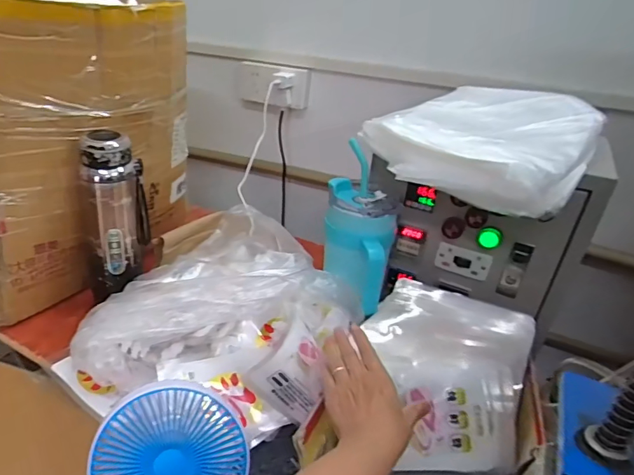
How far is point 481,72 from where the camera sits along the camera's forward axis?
104.1cm

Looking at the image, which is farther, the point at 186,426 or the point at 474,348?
the point at 474,348

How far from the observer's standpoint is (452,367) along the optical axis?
24.18 inches

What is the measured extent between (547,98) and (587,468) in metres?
0.567

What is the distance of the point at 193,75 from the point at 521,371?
3.381 ft

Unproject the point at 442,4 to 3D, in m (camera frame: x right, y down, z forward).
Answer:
(0.281, -0.539, 1.128)

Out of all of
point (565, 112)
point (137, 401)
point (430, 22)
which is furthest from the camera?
point (430, 22)

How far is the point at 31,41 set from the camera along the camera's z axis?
0.580 metres

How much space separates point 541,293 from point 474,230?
0.132 meters

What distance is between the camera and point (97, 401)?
24.21 inches

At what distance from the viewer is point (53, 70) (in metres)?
0.619

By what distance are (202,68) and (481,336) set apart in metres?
0.953

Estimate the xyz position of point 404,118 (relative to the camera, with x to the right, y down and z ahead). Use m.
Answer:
(0.117, -0.164, 0.662)

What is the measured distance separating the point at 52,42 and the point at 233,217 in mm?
415

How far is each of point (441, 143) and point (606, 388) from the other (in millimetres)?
325

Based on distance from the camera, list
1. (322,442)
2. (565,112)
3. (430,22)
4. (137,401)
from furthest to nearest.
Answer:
(430,22) > (565,112) > (322,442) > (137,401)

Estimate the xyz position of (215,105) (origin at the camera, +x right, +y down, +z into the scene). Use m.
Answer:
(-0.276, -0.357, 1.223)

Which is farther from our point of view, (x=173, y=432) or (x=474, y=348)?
(x=474, y=348)

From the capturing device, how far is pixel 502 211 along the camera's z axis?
1.957 feet

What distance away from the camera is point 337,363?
53.8cm

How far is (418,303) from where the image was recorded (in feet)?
2.277

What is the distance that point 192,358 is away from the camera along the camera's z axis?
25.76 inches

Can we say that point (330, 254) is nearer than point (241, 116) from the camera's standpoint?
Yes
